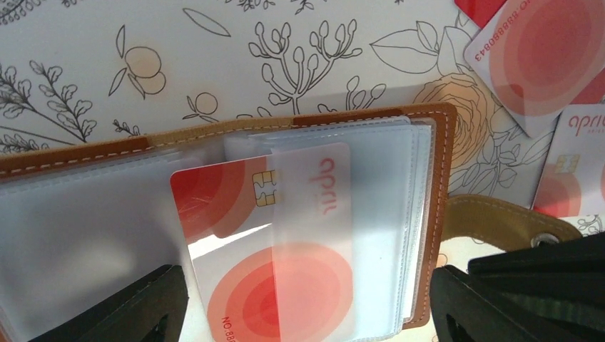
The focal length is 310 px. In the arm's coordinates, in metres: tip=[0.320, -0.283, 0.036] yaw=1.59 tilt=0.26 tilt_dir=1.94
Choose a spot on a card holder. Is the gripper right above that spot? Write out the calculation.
Card holder: pixel (97, 202)
Spot straight below the gripper: (301, 258)
Error right in the image ≈ -0.057 m
Error up in the image ≈ 0.029 m
Image right, in the arm's axes = (cos(yaw), sin(yaw)) = (cos(1.59), sin(1.59)) = (-0.019, 1.000)
Image up, in the arm's axes = (-sin(yaw), cos(yaw)) = (-1.000, -0.019)
Move = error right × image right + error up × image up = -0.057 × (-0.019, 1.000) + 0.029 × (-1.000, -0.019) = (-0.028, -0.058) m
Goal = tip + move = (0.320, -0.283) + (-0.028, -0.058) = (0.292, -0.341) m
Length of the move = √((-0.028)² + (-0.058)²) = 0.064 m
Lined up (within 0.02 m)? 0.064 ≥ 0.02, so no
